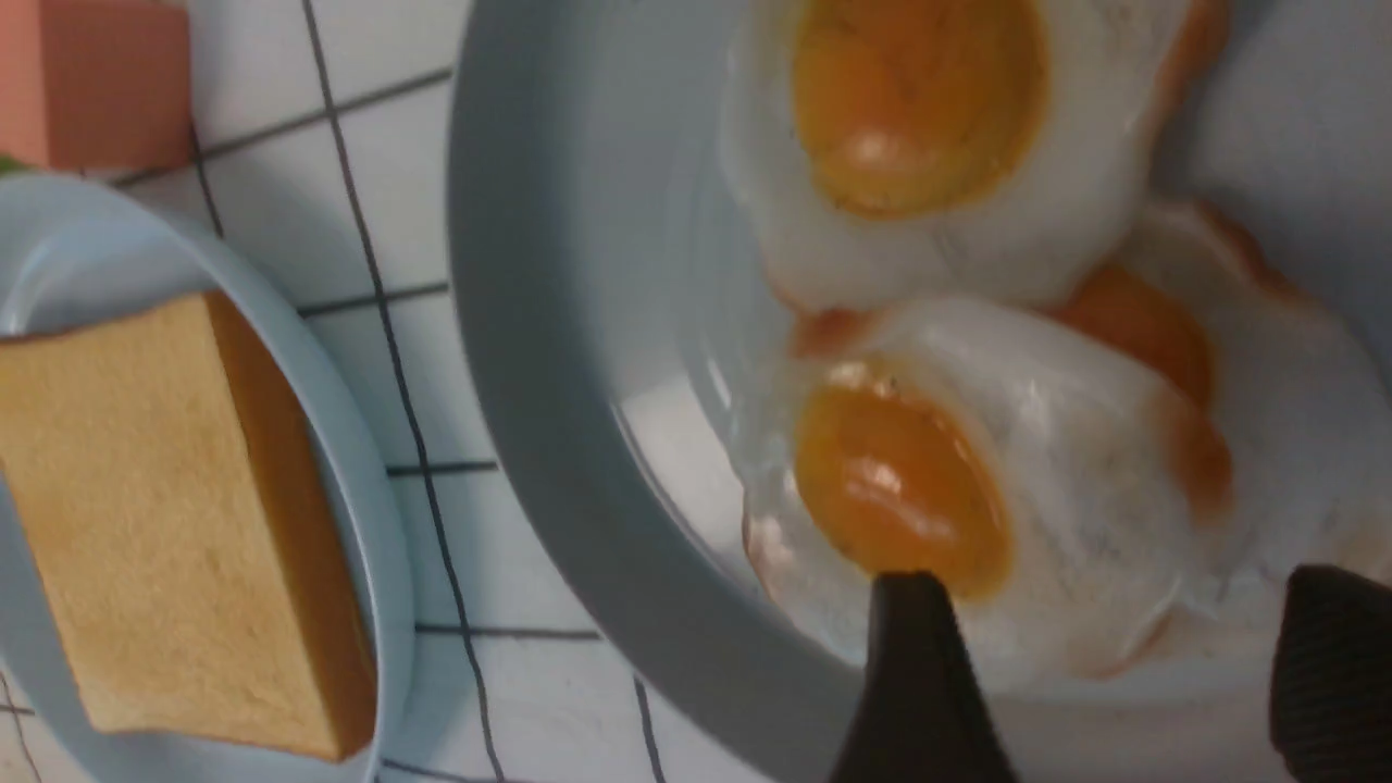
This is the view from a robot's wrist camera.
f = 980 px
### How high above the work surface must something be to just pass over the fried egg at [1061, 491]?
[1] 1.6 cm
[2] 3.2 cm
2

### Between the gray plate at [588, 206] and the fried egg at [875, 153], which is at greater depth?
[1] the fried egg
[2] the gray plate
2

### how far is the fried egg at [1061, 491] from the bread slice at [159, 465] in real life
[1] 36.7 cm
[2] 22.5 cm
2

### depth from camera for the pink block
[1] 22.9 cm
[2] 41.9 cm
1

